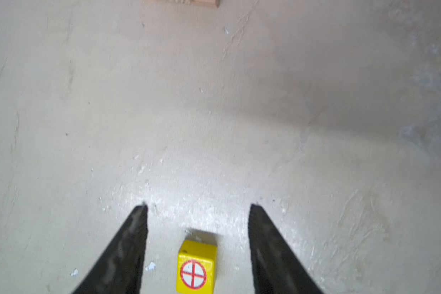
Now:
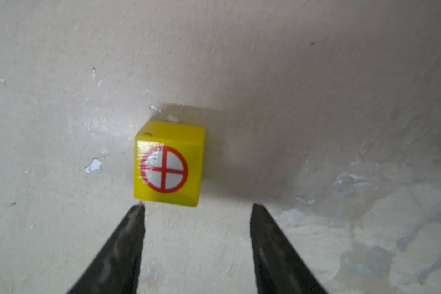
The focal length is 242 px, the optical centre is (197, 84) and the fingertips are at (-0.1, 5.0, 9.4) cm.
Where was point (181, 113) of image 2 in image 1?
[202, 235]
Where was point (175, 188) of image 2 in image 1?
[199, 286]
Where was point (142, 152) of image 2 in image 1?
[181, 263]
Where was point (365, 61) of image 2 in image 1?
[304, 212]
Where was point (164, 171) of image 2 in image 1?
[193, 275]
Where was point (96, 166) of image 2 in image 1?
[152, 267]
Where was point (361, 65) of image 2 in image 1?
[302, 214]
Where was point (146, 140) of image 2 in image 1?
[183, 255]
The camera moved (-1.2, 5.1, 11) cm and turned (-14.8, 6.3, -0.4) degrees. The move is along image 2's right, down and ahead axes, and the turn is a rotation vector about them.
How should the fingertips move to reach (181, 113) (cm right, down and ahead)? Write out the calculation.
In image 1: (202, 235)
Lens distortion: small, but non-square pixels can throw off triangulation
Depth ≈ 11.9 cm
Right of the camera = (x - centre x) · depth / focal length = (181 - 197) · 11.9 / 242 = -0.8 cm
Down from the camera = (y - centre y) · depth / focal length = (113 - 84) · 11.9 / 242 = 1.4 cm
From the fingertips = (right, down, depth) - fingertips = (-0.8, 1.4, 11.9) - (-0.1, 5.0, 9.4) = (-0.7, -3.6, 2.5) cm
Would closing now pinch that exact spot? no
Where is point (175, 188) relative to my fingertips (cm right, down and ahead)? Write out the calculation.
In image 1: (199, 286)
Lens distortion: small, but non-square pixels can throw off triangulation
Depth ≈ 10.5 cm
Right of the camera ≈ -1.0 cm
Down from the camera ≈ 4.2 cm
From the fingertips = (right, down, depth) - fingertips = (-1.0, 4.2, 10.5) - (-0.1, 5.0, 9.4) = (-0.9, -0.8, 1.1) cm
Would closing now pinch that exact spot? maybe
